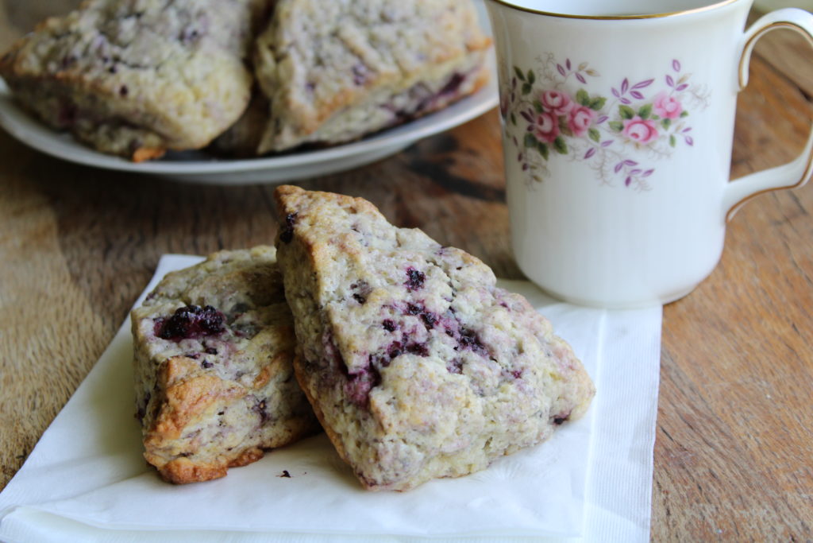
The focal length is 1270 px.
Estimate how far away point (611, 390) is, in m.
0.350
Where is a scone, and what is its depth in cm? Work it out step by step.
Location: (414, 347)
Opposite edges: (275, 196), (534, 443)
Size in pixels = sqrt((534 - 275)^2 + (443 - 196)^2) = 358 px
Actual size ≈ 9.0 cm
Depth = focal length * actual size / size in pixels = 1270 * 9.0 / 358 = 31.9 cm
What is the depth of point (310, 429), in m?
0.336
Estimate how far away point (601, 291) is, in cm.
37.9
